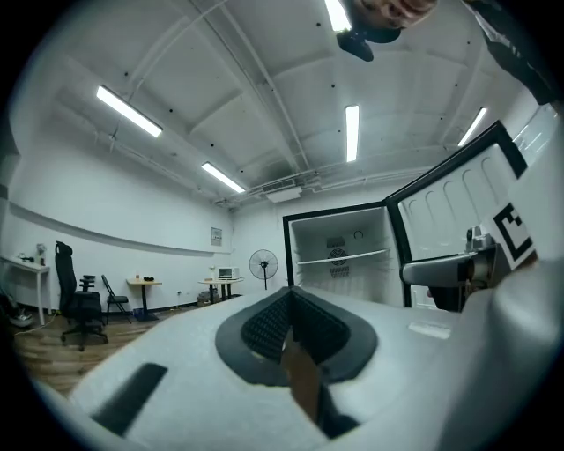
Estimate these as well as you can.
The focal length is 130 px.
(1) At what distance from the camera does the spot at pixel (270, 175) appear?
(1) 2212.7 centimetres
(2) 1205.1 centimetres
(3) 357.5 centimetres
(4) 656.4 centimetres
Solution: (3)
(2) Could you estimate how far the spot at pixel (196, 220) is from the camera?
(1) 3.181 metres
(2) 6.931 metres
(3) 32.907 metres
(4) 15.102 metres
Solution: (1)
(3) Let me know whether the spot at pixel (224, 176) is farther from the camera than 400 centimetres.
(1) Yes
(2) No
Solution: (2)
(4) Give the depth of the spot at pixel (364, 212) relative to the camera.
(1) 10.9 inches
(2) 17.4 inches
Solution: (2)
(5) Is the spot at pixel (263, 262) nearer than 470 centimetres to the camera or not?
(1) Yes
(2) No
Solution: (1)
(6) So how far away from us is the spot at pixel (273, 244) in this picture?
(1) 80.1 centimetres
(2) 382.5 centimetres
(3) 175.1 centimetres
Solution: (2)
